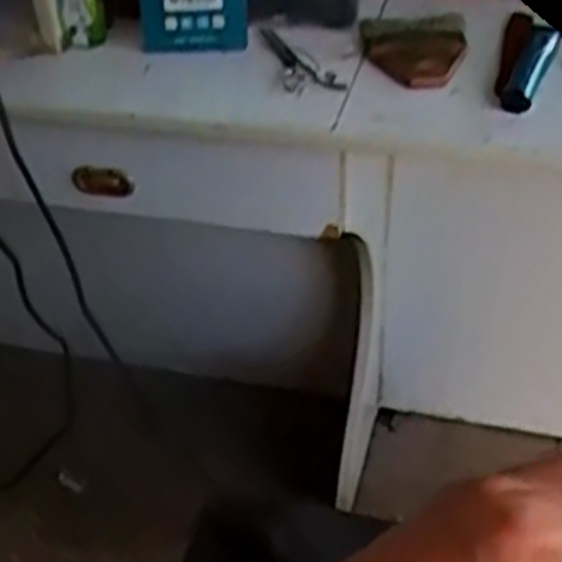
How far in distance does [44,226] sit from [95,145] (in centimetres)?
19.7

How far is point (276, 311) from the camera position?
5.264ft

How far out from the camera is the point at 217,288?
1.521 meters

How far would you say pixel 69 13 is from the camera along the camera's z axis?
115.7cm

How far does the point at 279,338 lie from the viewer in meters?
1.646

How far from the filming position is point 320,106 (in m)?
1.048

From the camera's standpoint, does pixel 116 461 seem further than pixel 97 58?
Yes

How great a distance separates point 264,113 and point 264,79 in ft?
0.216

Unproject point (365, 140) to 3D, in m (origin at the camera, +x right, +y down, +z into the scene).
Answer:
(0.085, -0.141, 1.028)

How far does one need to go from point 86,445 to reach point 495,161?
2.890 ft

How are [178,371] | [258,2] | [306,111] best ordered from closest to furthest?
1. [306,111]
2. [258,2]
3. [178,371]

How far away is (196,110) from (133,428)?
729 millimetres

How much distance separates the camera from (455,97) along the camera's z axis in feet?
3.459

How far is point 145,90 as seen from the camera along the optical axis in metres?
1.087

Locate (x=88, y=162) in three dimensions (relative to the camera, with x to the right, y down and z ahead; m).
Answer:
(-0.215, -0.131, 1.123)

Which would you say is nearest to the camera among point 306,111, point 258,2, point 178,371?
point 306,111

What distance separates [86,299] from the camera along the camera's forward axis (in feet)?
4.620

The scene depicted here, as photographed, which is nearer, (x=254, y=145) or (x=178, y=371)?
(x=254, y=145)

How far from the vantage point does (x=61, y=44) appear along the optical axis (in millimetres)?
1169

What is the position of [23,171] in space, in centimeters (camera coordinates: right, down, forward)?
(-29.8, -12.7, 116.6)

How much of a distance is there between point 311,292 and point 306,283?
0.023 meters

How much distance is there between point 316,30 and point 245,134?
0.207 m

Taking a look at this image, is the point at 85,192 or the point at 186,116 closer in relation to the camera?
the point at 186,116
